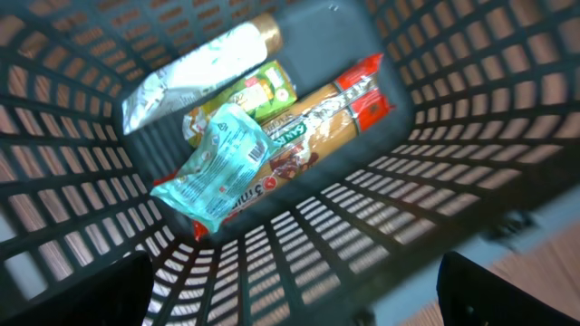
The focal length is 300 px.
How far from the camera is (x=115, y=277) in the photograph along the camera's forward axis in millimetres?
77

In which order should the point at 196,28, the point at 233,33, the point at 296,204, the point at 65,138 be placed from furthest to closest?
the point at 296,204
the point at 233,33
the point at 196,28
the point at 65,138

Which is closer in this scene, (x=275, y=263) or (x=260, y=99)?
(x=275, y=263)

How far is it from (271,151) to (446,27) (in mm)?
225

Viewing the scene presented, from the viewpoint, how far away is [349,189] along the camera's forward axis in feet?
1.118

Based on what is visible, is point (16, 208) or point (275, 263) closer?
point (16, 208)

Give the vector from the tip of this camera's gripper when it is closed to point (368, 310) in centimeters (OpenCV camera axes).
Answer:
(4.2, 4.3, 5.9)

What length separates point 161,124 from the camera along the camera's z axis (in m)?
0.368

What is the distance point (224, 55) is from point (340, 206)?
0.213m

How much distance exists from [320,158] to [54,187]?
0.264 meters

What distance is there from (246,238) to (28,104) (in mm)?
240

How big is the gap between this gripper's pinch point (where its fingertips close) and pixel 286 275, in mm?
144

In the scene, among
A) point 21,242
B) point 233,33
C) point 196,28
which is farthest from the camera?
point 233,33

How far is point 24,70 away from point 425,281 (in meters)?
0.316

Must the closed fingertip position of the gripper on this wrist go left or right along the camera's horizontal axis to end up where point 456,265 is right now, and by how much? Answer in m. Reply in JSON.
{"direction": "right", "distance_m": 0.048}

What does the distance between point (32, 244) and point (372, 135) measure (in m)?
0.365

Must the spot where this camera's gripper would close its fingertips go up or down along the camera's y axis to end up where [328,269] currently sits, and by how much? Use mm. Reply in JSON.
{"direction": "down", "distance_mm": 41}

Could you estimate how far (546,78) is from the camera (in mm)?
234

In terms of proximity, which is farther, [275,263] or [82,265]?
[275,263]

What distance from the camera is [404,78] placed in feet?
1.289

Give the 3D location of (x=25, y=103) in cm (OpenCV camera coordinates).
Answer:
(-20.5, -4.6, 22.5)

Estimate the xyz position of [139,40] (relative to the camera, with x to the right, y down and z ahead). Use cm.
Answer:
(-15.0, -12.2, 28.8)

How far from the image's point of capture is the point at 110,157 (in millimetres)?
310

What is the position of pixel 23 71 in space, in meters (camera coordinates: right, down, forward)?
(-0.206, -0.070, 0.224)

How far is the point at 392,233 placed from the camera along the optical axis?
21.0 cm

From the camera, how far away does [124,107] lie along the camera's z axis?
344 millimetres

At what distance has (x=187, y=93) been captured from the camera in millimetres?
341
